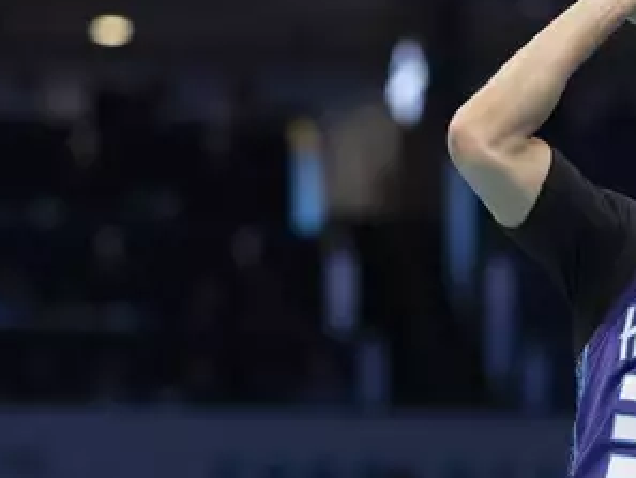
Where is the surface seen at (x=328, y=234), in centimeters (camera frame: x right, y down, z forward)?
(7, -3, 2831)

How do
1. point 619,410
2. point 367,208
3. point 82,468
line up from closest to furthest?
1. point 619,410
2. point 82,468
3. point 367,208

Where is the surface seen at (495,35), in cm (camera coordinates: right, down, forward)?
(135, -154, 3483)

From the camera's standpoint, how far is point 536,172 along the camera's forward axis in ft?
28.0

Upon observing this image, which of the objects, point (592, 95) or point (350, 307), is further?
point (592, 95)

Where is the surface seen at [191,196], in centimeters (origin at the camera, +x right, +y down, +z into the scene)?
(-80, -27, 2904)

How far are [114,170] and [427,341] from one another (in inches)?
136

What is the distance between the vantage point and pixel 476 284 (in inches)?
1105

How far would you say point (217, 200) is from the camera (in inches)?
1146

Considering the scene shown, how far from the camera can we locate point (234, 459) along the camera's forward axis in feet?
79.5

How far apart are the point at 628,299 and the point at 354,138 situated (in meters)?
34.9

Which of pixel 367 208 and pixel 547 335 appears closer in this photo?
pixel 547 335

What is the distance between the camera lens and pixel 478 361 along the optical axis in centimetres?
2612

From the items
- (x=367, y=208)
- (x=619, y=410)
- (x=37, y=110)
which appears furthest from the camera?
(x=367, y=208)

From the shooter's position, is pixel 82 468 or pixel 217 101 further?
pixel 217 101

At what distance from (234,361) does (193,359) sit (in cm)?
28

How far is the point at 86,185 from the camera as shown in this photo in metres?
28.9

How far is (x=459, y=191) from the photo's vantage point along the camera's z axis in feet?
105

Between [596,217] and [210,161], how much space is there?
67.7 ft

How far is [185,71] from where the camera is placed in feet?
136

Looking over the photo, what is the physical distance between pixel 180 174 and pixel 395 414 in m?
5.25

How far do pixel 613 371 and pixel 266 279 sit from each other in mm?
18402

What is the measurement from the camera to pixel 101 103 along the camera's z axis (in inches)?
1212
